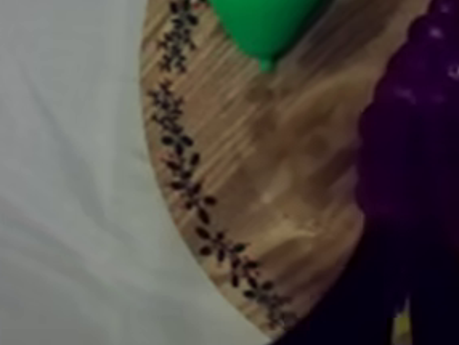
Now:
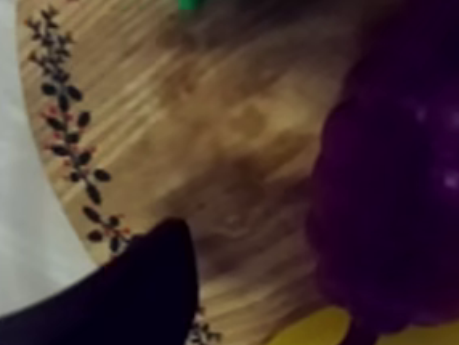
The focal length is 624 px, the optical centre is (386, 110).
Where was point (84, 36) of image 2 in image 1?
[192, 98]
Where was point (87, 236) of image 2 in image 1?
[199, 252]
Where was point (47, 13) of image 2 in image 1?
[164, 84]
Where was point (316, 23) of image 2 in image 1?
[354, 69]
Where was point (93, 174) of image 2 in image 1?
[203, 200]
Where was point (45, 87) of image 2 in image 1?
[165, 139]
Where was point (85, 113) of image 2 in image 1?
[196, 154]
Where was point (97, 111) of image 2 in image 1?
[204, 152]
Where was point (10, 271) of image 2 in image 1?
[132, 298]
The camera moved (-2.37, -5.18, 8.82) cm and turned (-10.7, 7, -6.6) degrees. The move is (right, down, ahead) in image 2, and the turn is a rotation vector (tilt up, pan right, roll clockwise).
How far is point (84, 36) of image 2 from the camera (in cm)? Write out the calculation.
Same point in image 1: (192, 98)
Lens distortion: too large to triangulate
Depth by eye ≈ 21.9 cm
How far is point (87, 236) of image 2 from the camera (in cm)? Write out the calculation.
Same point in image 1: (199, 252)
Lens distortion: too large to triangulate
Depth by eye ≈ 24.5 cm
